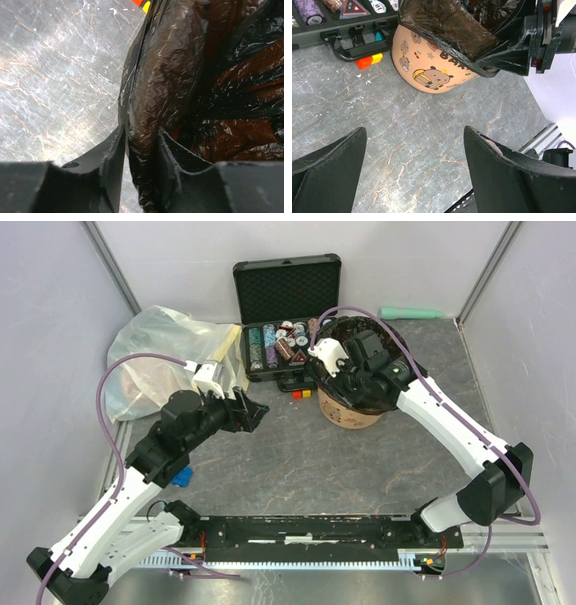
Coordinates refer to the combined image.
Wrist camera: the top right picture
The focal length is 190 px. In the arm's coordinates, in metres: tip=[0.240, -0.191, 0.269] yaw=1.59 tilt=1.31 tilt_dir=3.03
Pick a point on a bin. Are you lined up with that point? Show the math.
Bin: at (429, 66)
Where the gripper would land if lowered straight down: (356, 164)
Offset right in the image ≈ 0.104 m
Offset up in the image ≈ 0.181 m
Image right, in the arm's axes = (cos(yaw), sin(yaw)) = (cos(1.59), sin(1.59)) = (-0.019, 1.000)
Image up, in the arm's axes = (-sin(yaw), cos(yaw)) = (-1.000, -0.019)
Move = offset right · image right + offset up · image up = 0.104 · (-0.019, 1.000) + 0.181 · (-1.000, -0.019) = (-0.183, 0.101) m
Goal = tip + move = (0.240, -0.191) + (-0.183, 0.101) = (0.057, -0.090) m
Distance to move = √((-0.183)² + 0.101²) = 0.209 m
Lined up (within 0.02 m)? 0.209 ≥ 0.02, so no
